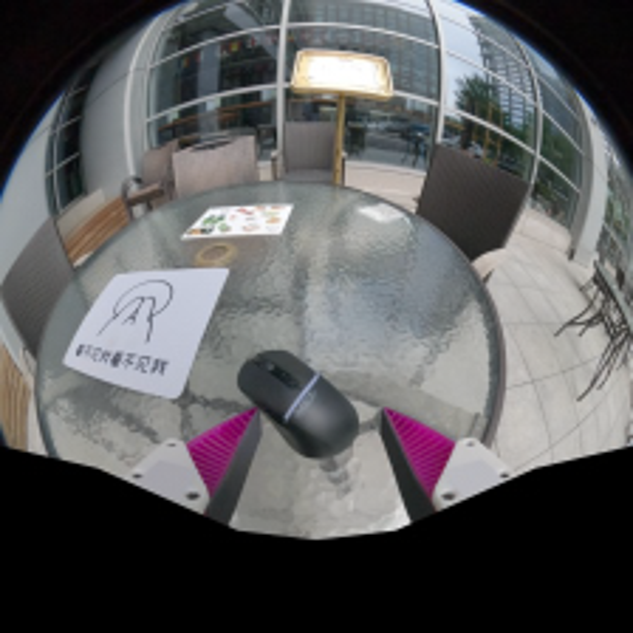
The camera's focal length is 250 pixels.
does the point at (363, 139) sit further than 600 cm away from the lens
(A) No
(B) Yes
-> A
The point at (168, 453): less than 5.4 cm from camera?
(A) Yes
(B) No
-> B
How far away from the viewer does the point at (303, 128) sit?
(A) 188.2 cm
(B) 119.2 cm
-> A
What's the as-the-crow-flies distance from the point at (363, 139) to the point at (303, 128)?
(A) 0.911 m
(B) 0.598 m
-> A
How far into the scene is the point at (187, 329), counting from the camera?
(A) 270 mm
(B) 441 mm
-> A
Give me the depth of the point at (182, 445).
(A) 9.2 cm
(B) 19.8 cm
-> A
